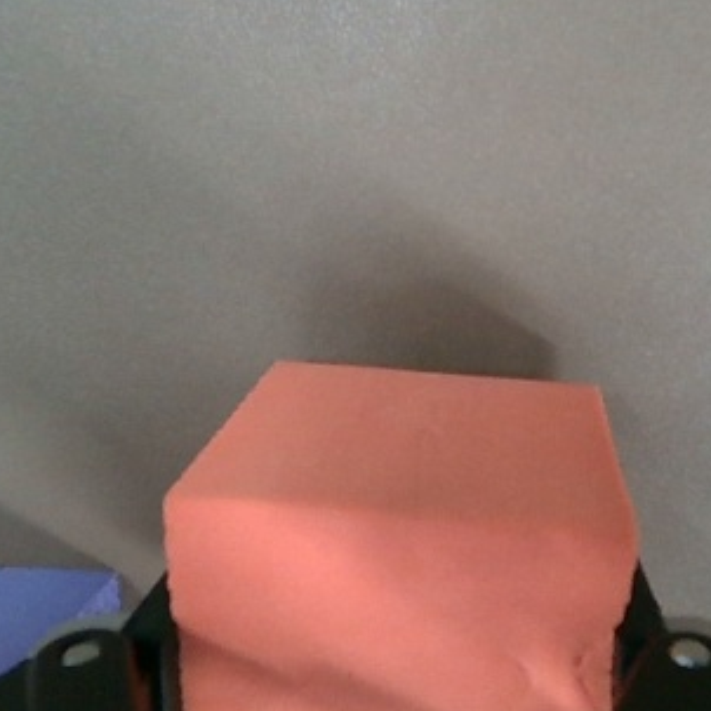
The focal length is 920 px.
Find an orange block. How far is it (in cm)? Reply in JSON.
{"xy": [401, 547], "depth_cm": 11.5}
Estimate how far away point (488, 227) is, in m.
0.184
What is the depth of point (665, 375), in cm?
18.7
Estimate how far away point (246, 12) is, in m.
0.179
